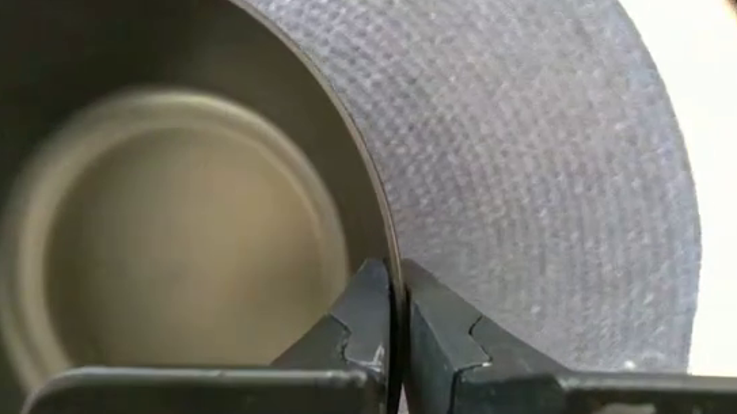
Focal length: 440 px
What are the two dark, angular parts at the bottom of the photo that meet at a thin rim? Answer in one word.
Gripper
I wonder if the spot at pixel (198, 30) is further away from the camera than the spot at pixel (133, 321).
no
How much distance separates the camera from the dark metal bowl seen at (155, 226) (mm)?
~141 mm
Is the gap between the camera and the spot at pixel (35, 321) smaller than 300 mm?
yes
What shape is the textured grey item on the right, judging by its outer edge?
Round
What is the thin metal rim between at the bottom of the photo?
The gripper's two jaws
